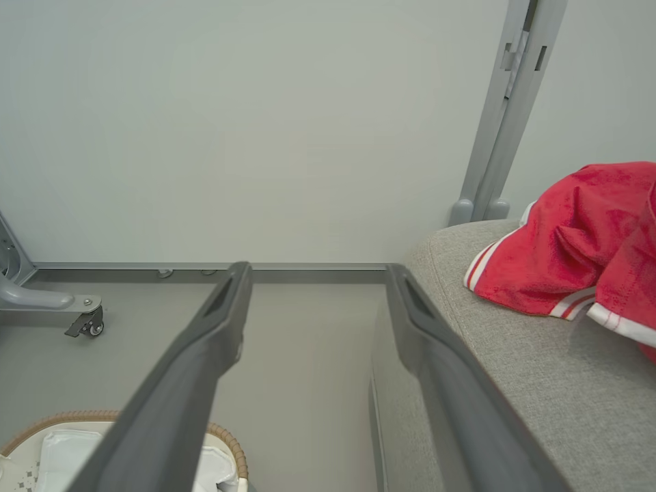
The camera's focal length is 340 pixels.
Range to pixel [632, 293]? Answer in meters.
Approximately 0.207m.

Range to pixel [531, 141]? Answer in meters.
Approximately 0.599m.

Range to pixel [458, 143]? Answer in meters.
Approximately 0.598m.

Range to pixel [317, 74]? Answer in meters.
Approximately 0.524m.

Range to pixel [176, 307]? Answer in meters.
Approximately 0.725m.

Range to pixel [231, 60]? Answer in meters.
Approximately 0.504m.

